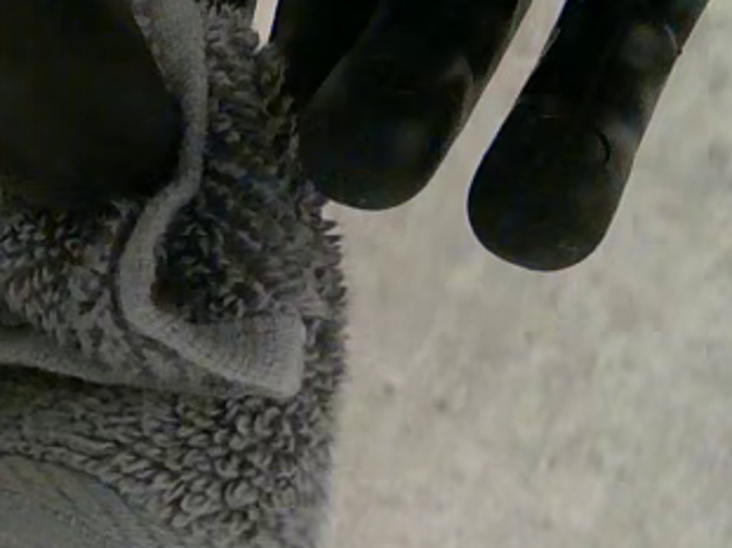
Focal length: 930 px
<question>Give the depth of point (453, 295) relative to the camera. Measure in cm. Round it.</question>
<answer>~67 cm.</answer>
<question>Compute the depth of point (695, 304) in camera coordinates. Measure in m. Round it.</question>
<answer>~0.62 m.</answer>
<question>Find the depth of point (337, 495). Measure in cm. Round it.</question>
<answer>~70 cm.</answer>
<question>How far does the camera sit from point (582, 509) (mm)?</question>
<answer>~635 mm.</answer>
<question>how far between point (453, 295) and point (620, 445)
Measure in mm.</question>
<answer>~149 mm.</answer>
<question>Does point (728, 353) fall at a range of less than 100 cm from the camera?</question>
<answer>Yes.</answer>
